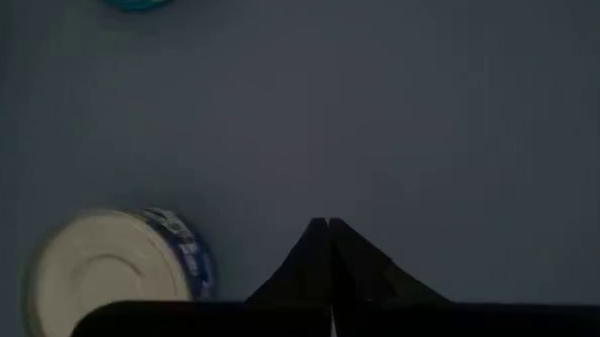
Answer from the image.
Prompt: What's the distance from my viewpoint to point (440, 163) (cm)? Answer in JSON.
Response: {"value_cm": 15.8}

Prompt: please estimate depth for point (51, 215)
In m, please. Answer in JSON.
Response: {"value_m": 0.190}

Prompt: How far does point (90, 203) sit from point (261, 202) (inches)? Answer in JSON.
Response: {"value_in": 4.1}

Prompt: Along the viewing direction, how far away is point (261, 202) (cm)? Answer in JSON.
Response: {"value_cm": 17.1}

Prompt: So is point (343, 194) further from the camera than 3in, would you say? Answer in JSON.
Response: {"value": true}

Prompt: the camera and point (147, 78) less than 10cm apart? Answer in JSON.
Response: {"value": false}

